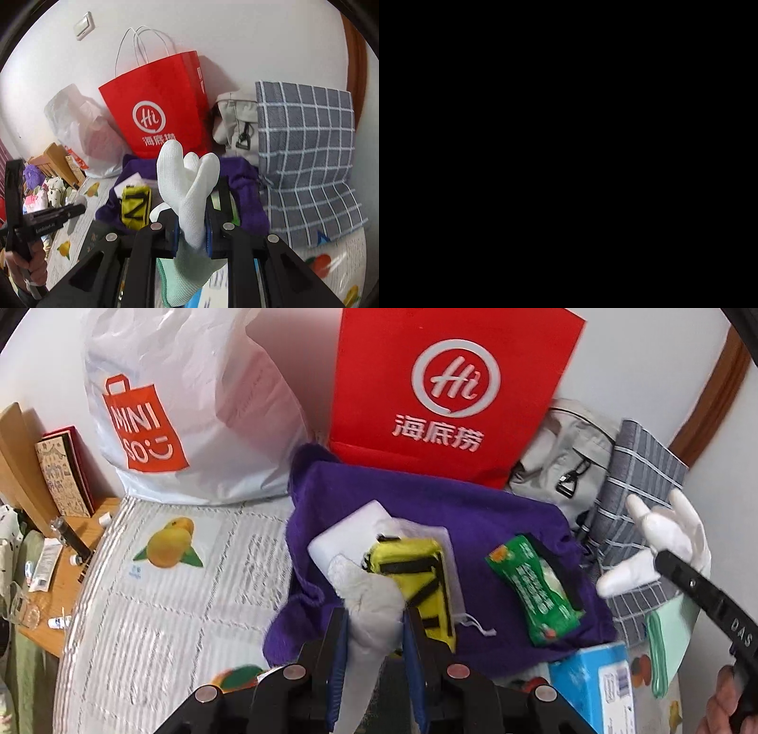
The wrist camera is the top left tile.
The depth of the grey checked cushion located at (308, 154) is 21.5 centimeters.
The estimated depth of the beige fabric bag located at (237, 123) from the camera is 30.2 centimeters.
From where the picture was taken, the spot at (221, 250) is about 6.4 centimeters away.
